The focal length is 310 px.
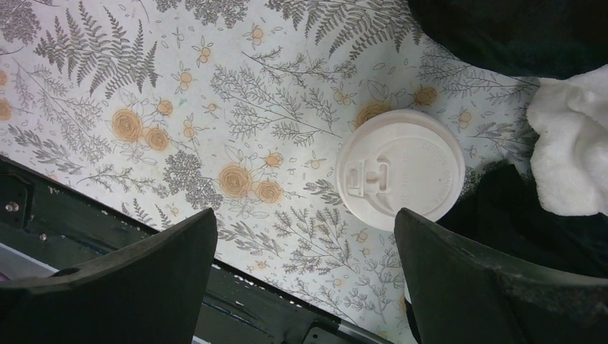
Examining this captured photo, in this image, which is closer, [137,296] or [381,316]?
[137,296]

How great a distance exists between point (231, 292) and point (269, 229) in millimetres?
108

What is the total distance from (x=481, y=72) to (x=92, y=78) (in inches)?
16.74

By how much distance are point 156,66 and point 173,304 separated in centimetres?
32.0

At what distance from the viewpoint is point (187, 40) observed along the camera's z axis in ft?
1.091

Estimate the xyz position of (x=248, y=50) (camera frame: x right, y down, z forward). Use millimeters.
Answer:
(-62, -132, 326)

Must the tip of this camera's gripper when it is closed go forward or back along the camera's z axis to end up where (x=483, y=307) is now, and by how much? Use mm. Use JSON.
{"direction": "back", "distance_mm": 75}

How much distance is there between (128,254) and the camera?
0.089 metres

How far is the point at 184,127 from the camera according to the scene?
0.358 m

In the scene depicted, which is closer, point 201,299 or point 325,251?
point 201,299

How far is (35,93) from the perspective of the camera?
0.377m

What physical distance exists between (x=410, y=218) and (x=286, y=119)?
23.4 cm

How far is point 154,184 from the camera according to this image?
0.384m

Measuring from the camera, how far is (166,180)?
0.380 metres

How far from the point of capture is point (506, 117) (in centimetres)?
30.4

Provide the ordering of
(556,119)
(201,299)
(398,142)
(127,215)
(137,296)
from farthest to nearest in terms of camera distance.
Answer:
(127,215)
(556,119)
(398,142)
(201,299)
(137,296)

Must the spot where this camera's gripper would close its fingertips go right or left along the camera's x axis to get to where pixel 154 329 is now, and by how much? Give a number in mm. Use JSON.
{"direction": "left", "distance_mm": 43}

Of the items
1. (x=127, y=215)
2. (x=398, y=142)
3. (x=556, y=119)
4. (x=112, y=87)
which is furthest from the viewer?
(x=127, y=215)

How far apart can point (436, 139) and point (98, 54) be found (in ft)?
1.229

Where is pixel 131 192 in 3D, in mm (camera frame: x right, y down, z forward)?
(-223, 21, 392)

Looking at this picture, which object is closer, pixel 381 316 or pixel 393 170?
pixel 393 170

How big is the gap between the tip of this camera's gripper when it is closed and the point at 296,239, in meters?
0.231

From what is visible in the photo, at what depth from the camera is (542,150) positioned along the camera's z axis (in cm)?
24.3

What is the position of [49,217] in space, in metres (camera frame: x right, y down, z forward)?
(-0.352, 0.057, 0.419)

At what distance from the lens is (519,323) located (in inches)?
2.43

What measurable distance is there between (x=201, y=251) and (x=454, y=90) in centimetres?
28.4

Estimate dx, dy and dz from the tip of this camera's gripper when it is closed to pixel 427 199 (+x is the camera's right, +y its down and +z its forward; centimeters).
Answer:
(8.5, -0.2, 6.6)
